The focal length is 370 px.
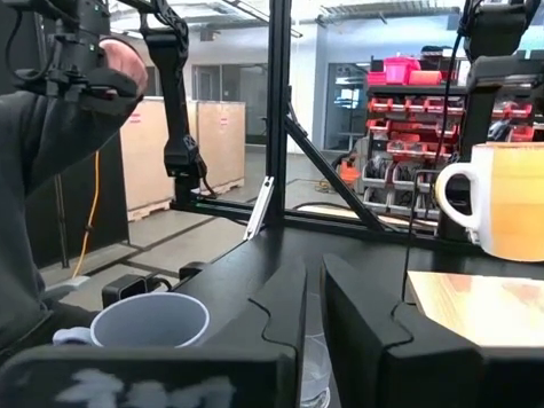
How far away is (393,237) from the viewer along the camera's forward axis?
72.8cm

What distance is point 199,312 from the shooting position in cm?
30.4

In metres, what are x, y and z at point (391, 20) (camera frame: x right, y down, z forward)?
(1.538, -2.375, 4.769)

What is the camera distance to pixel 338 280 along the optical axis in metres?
0.086

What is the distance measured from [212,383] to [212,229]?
3429 mm

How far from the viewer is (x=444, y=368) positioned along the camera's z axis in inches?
1.66

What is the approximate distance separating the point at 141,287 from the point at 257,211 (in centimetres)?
34.4

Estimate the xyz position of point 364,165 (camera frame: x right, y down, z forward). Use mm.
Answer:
(628, -260, 2515)

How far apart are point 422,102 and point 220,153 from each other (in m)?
2.340

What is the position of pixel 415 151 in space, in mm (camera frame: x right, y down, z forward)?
(922, -336, 2386)

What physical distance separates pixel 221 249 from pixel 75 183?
113.7 centimetres

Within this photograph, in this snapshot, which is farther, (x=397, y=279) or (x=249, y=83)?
(x=249, y=83)

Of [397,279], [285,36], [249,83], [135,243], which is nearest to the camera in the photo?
[397,279]

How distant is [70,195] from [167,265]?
0.790 meters

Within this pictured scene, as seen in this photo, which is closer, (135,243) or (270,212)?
(270,212)

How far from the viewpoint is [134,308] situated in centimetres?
31.3

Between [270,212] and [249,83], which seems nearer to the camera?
[270,212]

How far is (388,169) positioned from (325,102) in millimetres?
2921

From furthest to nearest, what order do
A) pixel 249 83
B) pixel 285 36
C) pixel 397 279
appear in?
pixel 249 83, pixel 285 36, pixel 397 279

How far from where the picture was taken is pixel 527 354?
0.035m

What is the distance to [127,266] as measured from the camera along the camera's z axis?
2616mm

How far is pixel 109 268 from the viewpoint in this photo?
8.411 ft

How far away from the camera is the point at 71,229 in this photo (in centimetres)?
249.7
